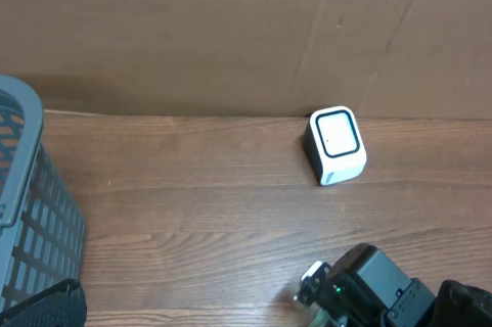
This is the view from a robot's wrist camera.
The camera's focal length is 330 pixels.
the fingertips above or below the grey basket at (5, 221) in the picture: below
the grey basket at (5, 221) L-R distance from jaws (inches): left by 9
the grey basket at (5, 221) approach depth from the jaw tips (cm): 17
